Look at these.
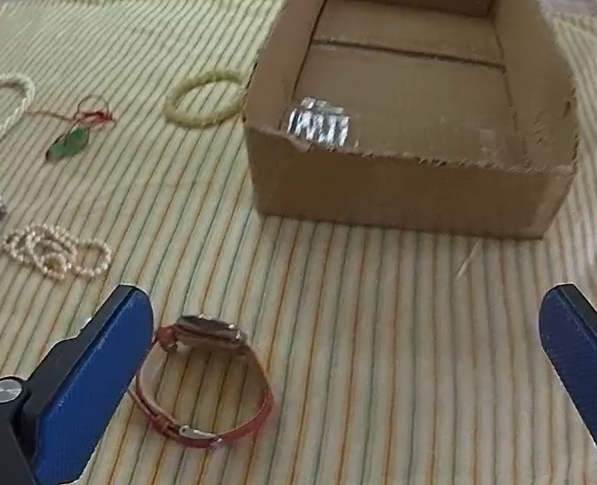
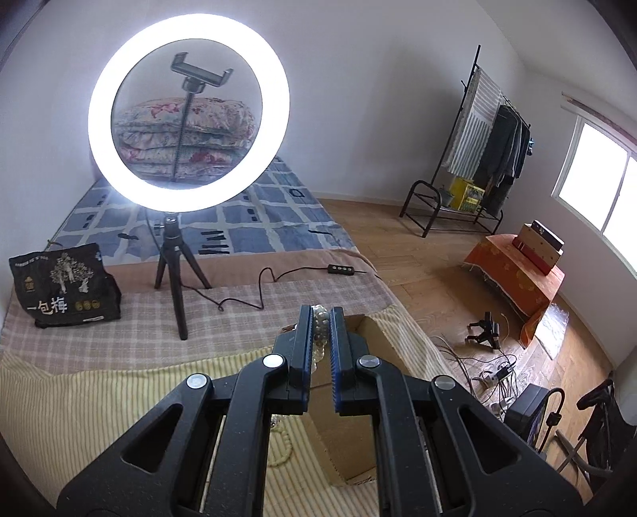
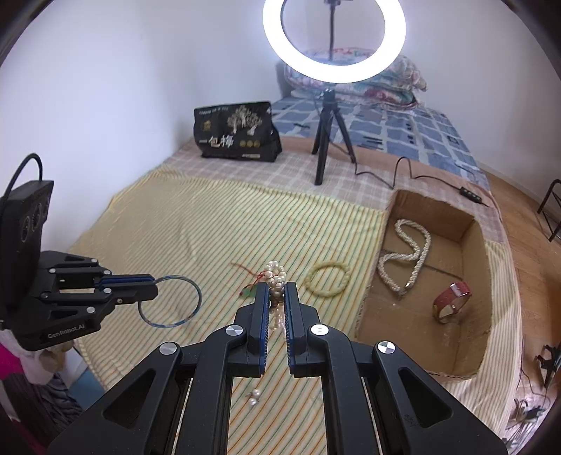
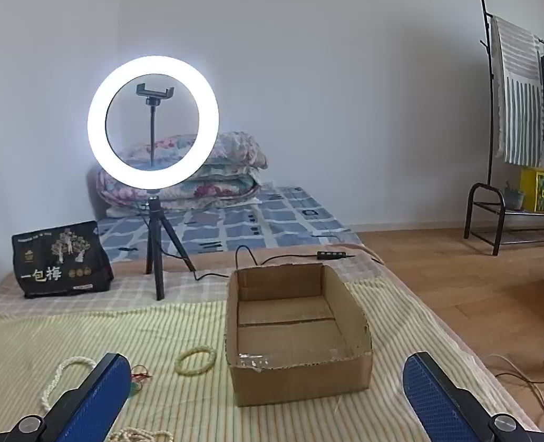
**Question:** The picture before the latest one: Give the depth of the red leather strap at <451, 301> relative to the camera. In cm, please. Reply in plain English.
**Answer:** I'd estimate 17.7 cm.

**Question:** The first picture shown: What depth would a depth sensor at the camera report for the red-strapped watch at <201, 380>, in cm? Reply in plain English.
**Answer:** Approximately 20.8 cm.

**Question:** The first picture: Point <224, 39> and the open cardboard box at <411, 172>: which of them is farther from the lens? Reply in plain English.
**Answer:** Point <224, 39>, I'd say.

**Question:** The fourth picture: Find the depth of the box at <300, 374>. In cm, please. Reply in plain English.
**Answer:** Somewhere near 30.9 cm.

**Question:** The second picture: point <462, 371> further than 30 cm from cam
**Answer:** yes

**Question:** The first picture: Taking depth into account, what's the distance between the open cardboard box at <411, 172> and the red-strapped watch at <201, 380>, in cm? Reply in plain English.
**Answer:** Around 13.2 cm, point to point.

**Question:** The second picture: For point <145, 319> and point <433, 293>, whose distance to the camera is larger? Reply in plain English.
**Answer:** That's point <433, 293>.

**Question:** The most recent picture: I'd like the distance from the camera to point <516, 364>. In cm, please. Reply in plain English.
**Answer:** Estimated at 72.0 cm.

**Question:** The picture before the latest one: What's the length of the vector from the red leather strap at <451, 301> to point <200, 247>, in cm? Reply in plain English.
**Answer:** Straight line: 36.9 cm.

